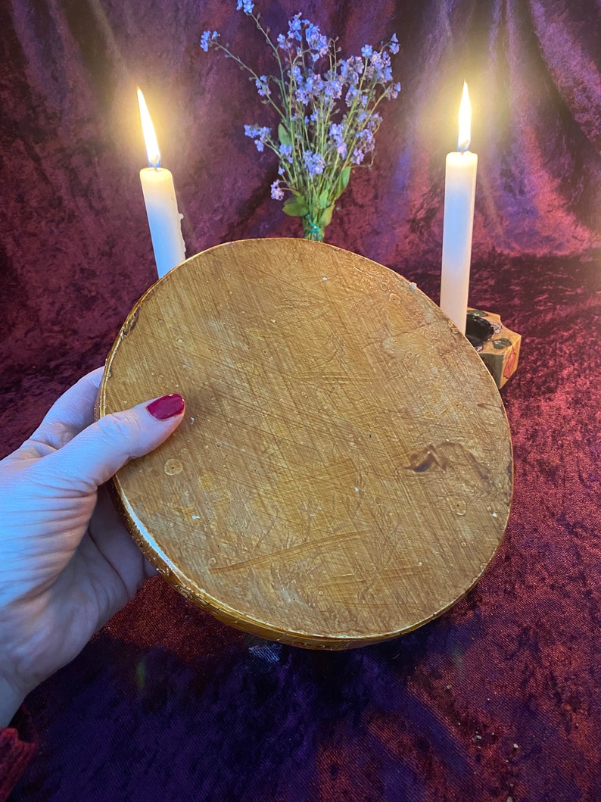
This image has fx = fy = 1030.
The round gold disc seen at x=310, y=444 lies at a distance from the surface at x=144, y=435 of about 0.07 m.
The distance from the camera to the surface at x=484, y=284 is 0.73 m.
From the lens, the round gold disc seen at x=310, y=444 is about 0.41 m away.
